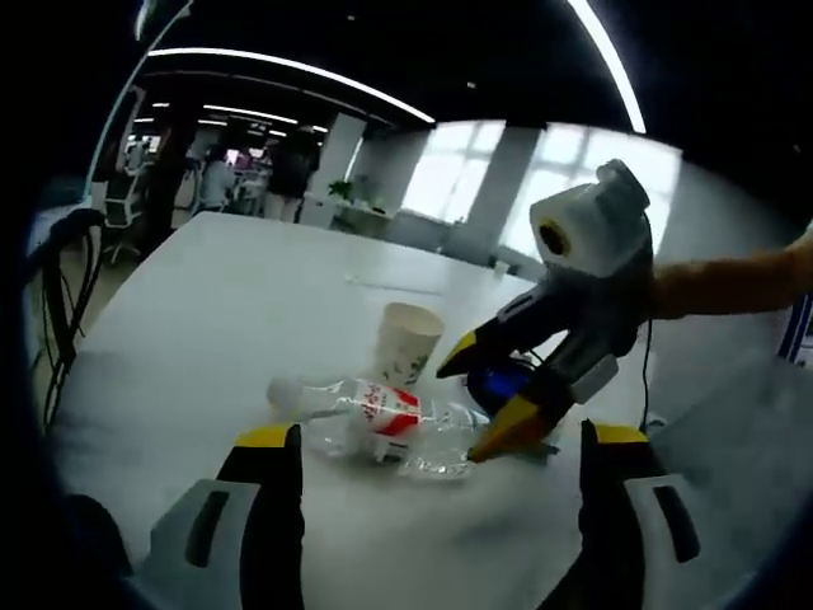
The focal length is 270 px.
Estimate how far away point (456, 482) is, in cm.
19.5
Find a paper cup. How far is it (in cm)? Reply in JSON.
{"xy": [404, 359], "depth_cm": 26.1}
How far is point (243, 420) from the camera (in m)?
0.165
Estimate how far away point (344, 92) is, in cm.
350.5
